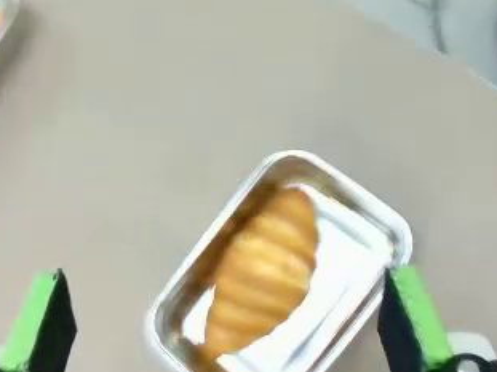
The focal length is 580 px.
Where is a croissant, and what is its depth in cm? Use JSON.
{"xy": [266, 269], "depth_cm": 40.5}
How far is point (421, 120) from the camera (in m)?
0.45
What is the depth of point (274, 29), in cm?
51.0
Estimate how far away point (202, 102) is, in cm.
50.9
